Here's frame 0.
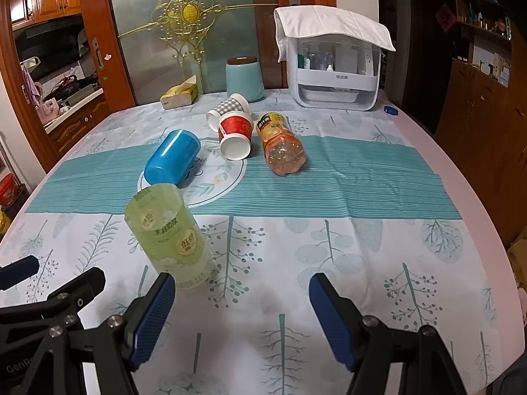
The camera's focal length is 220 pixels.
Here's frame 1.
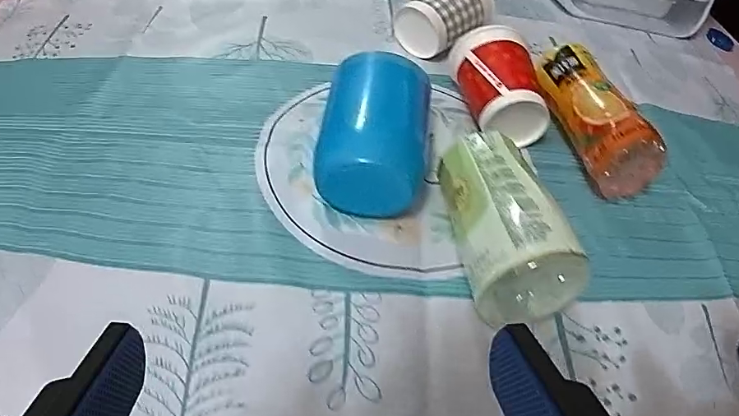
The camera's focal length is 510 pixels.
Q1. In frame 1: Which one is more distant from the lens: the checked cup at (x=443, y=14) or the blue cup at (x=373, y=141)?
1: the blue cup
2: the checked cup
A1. 2

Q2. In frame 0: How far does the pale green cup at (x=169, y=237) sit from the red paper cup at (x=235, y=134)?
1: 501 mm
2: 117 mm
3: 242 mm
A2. 3

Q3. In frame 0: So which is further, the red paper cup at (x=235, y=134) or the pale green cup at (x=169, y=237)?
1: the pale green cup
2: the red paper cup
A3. 2

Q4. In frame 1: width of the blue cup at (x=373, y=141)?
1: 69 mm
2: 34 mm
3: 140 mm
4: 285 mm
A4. 1

